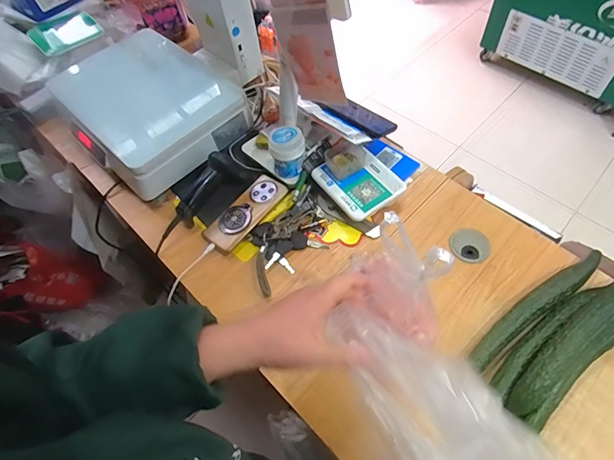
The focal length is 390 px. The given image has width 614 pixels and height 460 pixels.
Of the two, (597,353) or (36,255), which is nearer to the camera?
(597,353)

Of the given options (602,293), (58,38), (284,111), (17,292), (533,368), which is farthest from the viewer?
(17,292)

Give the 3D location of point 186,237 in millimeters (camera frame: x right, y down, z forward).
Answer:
(-210, 12, 697)

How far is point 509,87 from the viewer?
2.074 meters

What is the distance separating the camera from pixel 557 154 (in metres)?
1.814

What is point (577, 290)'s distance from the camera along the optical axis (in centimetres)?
56.5

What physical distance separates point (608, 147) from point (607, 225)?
1.619 ft

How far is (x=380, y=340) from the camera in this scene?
0.414 m

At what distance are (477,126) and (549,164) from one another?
396 millimetres

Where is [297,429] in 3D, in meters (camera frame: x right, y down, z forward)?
(-0.014, 0.312, 0.625)

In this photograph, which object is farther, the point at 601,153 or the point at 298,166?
the point at 601,153

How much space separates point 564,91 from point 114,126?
2.155 meters

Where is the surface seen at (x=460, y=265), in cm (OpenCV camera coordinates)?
(25.0, 5.8, 62.2)

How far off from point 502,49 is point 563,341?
201.9 centimetres

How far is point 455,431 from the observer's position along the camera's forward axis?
0.328m

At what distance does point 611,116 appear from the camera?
6.054ft

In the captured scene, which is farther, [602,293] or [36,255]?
[36,255]

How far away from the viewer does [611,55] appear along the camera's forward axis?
166.8 centimetres

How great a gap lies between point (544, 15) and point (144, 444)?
232.8 cm

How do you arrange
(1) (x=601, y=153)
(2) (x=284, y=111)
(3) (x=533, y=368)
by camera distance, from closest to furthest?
(3) (x=533, y=368) < (2) (x=284, y=111) < (1) (x=601, y=153)

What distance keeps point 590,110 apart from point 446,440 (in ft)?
7.227

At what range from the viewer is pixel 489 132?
1.935 meters

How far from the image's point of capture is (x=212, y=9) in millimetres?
770
